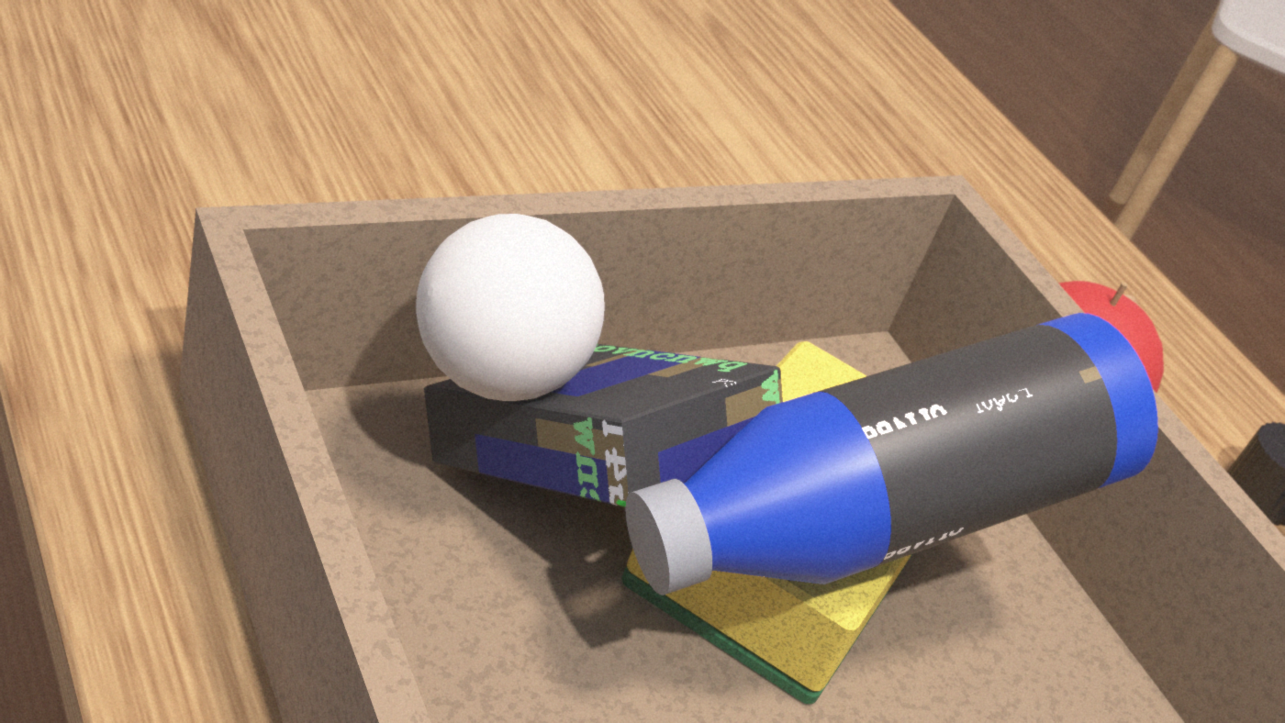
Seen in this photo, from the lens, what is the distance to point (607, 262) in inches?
20.90

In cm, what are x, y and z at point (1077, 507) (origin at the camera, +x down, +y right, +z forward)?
(5.3, 15.7, 54.2)

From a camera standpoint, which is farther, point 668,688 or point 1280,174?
point 1280,174

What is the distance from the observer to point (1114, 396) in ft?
1.443

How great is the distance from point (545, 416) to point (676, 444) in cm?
4.0

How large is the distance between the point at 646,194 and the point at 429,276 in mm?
113

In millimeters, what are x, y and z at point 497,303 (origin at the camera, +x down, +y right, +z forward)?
(-17, -41, 427)

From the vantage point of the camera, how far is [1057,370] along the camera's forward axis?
439 millimetres

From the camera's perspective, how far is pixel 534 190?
2.112ft

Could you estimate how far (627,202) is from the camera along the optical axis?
0.521 meters

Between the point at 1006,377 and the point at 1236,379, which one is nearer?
the point at 1006,377

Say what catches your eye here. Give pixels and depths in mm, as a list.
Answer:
- box [604,422]: 431 mm
- ball [510,307]: 427 mm

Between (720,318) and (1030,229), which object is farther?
(1030,229)

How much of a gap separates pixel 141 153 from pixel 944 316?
1.062 feet

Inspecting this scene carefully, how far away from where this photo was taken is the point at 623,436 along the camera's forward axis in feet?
1.399

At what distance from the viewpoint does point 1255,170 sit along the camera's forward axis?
2.579 m

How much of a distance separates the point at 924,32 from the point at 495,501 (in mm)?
2294

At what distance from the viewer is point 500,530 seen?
48.9cm
